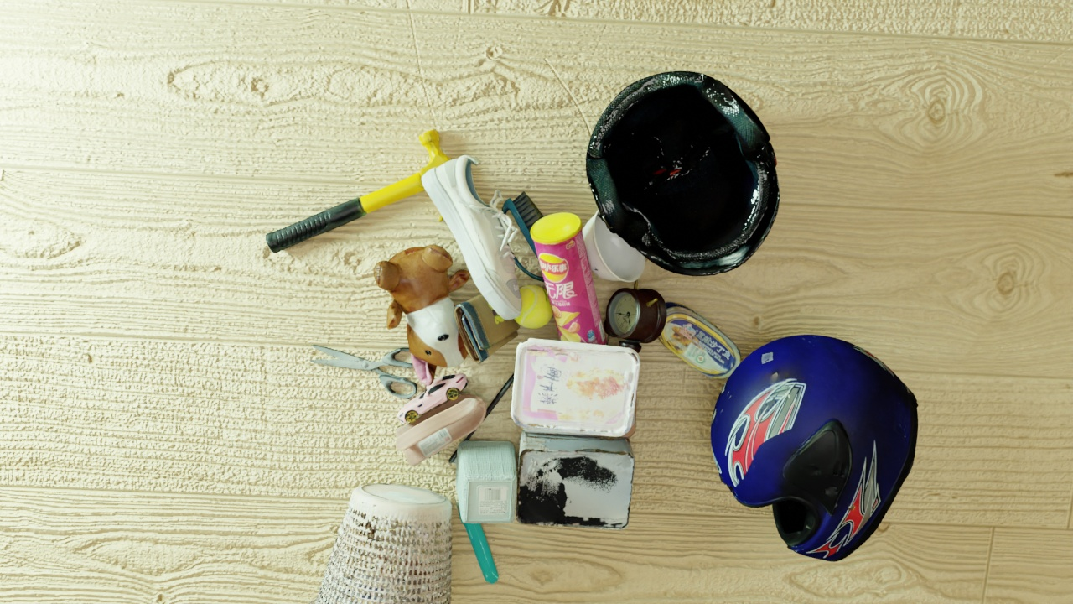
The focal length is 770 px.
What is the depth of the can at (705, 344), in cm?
116.7
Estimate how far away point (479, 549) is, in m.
1.229
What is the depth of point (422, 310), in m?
1.062
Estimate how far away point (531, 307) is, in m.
1.115
